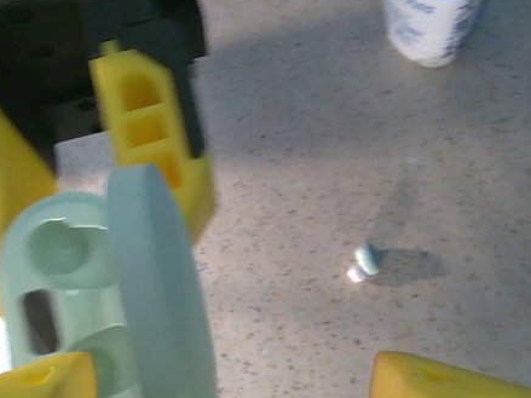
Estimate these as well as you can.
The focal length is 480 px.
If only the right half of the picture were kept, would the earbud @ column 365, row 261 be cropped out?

no

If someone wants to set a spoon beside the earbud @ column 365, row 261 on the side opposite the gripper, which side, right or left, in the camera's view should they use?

right

